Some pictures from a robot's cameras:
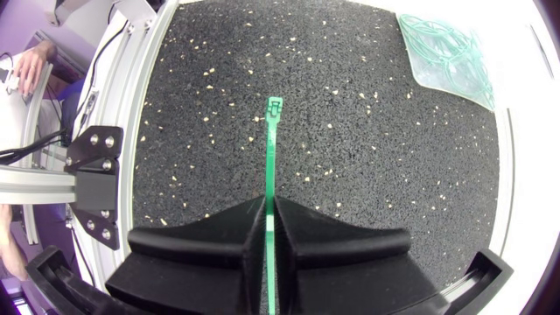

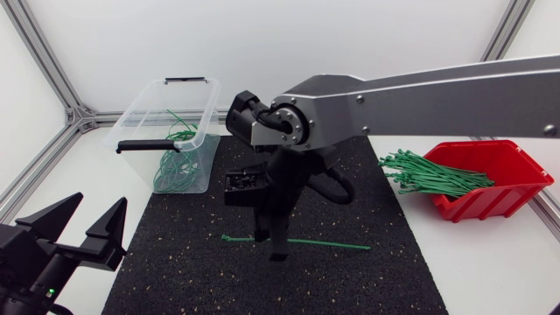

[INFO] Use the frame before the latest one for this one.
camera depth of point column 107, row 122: 20 cm.
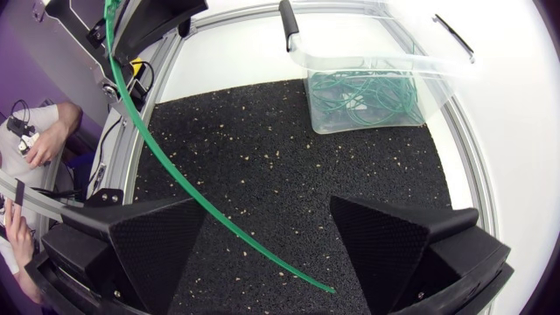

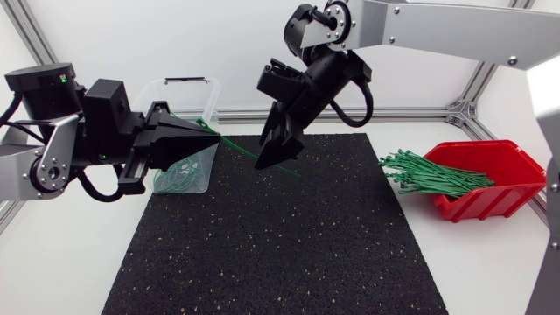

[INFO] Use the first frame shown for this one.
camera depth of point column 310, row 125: 20 cm.
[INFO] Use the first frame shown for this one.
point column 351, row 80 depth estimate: 21 cm.
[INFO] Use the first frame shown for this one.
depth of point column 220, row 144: 21 cm.
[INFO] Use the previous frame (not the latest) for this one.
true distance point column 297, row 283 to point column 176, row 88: 49 cm.
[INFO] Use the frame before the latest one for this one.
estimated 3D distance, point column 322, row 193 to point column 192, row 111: 30 cm.
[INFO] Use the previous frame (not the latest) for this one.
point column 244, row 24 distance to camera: 56 cm.
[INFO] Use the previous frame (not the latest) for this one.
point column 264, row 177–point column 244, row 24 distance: 52 cm.
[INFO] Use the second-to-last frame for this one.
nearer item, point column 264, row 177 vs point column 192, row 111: Point column 264, row 177.
